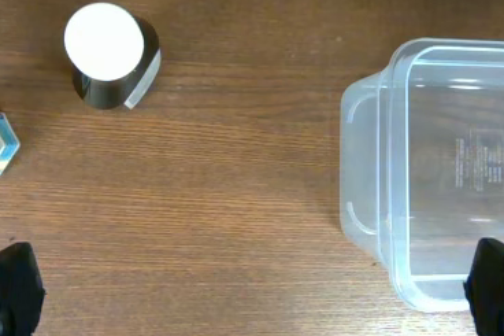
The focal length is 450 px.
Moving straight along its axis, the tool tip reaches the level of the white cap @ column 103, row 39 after 10 cm.
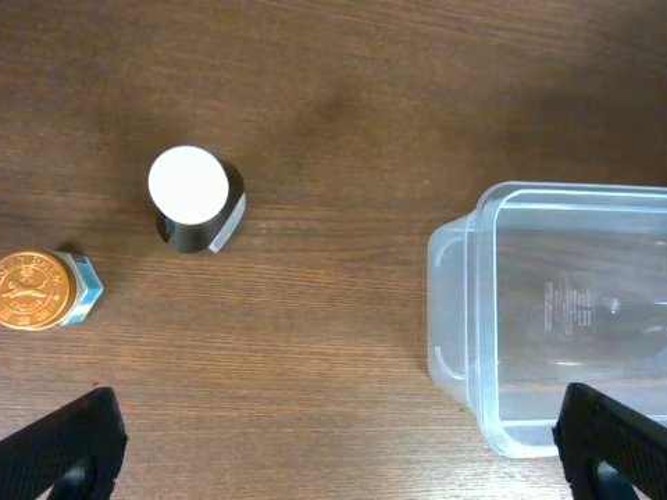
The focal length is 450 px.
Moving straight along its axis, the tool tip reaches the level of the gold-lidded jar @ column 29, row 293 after 11 cm.
